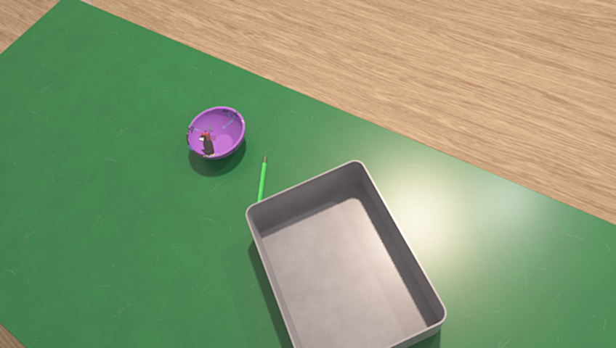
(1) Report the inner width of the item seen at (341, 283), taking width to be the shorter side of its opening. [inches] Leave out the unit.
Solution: 7.7
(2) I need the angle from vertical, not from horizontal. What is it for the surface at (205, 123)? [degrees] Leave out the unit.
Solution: 35
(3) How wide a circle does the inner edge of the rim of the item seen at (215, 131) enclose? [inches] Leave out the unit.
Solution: 4.1
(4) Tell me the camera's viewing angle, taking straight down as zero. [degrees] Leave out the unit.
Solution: 30
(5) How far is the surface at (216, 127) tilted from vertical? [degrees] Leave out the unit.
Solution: 48
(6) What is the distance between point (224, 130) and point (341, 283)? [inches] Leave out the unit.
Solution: 14.8
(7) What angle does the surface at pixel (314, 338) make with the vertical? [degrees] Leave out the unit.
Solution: 90
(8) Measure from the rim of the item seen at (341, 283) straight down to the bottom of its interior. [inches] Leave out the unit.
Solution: 3.0
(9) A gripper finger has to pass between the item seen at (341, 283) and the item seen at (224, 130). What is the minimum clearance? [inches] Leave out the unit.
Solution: 5.4
